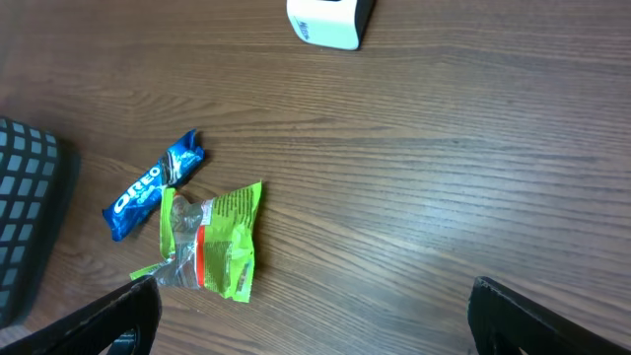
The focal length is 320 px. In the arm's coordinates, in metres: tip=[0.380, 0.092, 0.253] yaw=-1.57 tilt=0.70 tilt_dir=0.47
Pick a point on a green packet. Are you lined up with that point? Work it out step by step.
Green packet: pixel (207, 247)
Going straight down, the gripper lands at: (403, 253)
Offset right in the picture ≈ -0.217 m
Offset up in the picture ≈ 0.004 m
Picture right, in the arm's axes = (cos(yaw), sin(yaw)) = (cos(-1.57), sin(-1.57)) = (0.001, -1.000)
Picture up, in the arm's axes = (-sin(yaw), cos(yaw)) = (1.000, 0.001)
Move = offset right × picture right + offset up × picture up = -0.217 × (0.001, -1.000) + 0.004 × (1.000, 0.001) = (0.004, 0.217) m
Target = tip + move = (0.380, 0.092) + (0.004, 0.217) = (0.384, 0.309) m
Distance to move = √(0.004² + 0.217²) = 0.217 m
Lined up (within 0.02 m)? 0.217 ≥ 0.02, so no
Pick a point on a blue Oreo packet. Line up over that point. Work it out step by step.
Blue Oreo packet: pixel (136, 202)
Going straight down, the gripper lands at: (403, 253)
Offset right in the picture ≈ -0.358 m
Offset up in the picture ≈ 0.062 m
Picture right, in the arm's axes = (cos(yaw), sin(yaw)) = (cos(-1.57), sin(-1.57)) = (0.001, -1.000)
Picture up, in the arm's axes = (-sin(yaw), cos(yaw)) = (1.000, 0.001)
Move = offset right × picture right + offset up × picture up = -0.358 × (0.001, -1.000) + 0.062 × (1.000, 0.001) = (0.062, 0.358) m
Target = tip + move = (0.380, 0.092) + (0.062, 0.358) = (0.442, 0.450) m
Distance to move = √(0.062² + 0.358²) = 0.363 m
Already lined up (within 0.02 m)? 0.363 ≥ 0.02, so no
